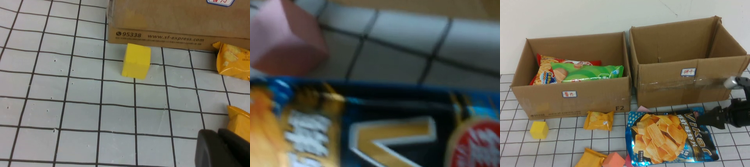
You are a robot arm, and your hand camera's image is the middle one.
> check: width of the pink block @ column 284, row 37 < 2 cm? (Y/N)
N
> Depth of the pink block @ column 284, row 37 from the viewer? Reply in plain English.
The camera is separated from the pink block @ column 284, row 37 by 8.3 in.
